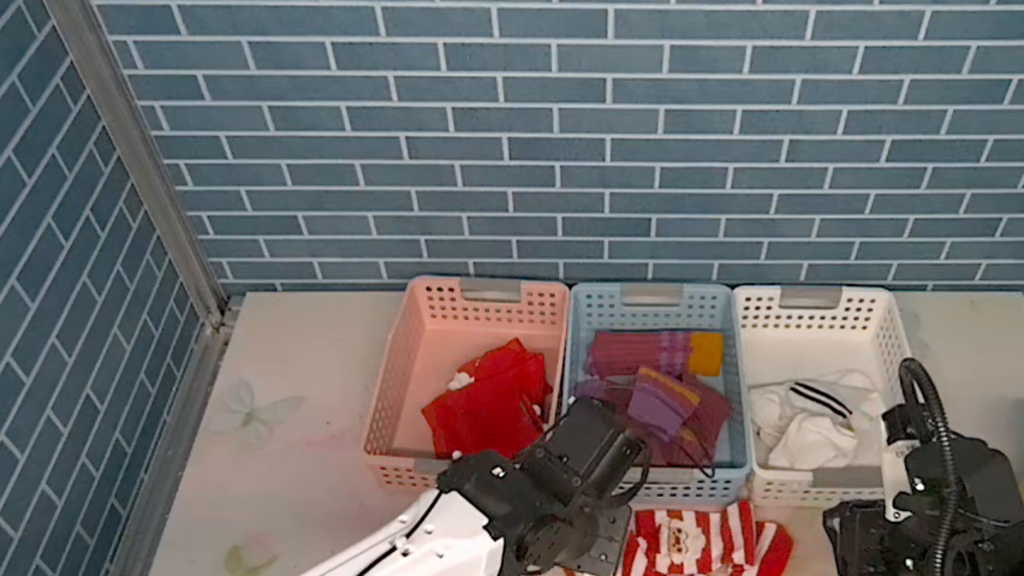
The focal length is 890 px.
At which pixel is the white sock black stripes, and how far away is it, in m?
(819, 429), 1.005 m
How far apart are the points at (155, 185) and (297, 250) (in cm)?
18.8
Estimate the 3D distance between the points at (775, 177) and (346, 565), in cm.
78.9
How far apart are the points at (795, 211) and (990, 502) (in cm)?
64.0
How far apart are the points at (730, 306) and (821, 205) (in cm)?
17.9
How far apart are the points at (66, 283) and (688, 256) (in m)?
0.744
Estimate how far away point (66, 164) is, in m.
0.937
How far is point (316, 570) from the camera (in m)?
0.504
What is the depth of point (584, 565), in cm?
74.9
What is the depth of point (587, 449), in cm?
63.8
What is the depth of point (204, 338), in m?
1.259
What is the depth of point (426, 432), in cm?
106.9
